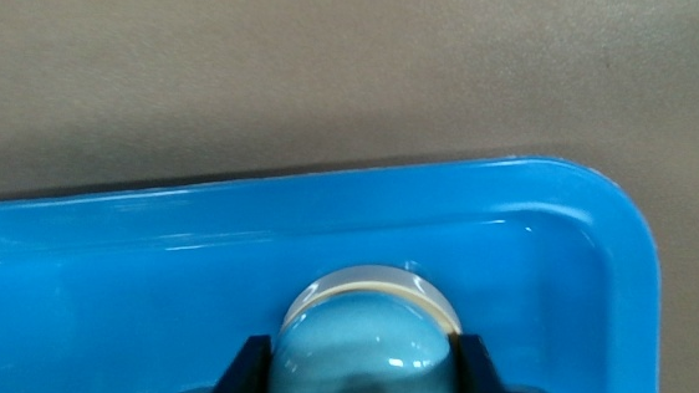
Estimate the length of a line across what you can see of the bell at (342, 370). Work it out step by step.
Actual span ≈ 5.4 cm
Endpoints: (270, 370), (458, 370)
Span in the image = 458 − 270 = 188 px
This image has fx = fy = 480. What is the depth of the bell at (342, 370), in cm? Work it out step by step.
Depth = focal length × actual span ÷ span in the image = 480 × 5.4 ÷ 188 = 13.8 cm
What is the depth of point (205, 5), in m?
0.144
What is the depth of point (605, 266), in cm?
12.7
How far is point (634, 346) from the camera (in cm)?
12.9
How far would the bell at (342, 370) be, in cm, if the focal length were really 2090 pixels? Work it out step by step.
Depth = focal length × actual span ÷ span in the image = 2090 × 5.4 ÷ 188 = 60.0 cm
